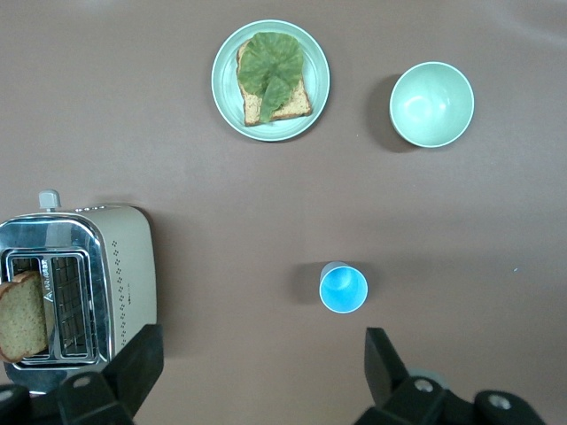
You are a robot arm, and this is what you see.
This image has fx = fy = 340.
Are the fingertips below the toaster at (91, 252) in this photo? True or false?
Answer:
True.
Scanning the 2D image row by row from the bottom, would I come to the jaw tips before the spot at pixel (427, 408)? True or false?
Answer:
False.
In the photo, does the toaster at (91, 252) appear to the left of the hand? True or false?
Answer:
True
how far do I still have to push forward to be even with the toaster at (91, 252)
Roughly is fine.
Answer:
The axial distance from the jaws to the toaster at (91, 252) is 28 centimeters.
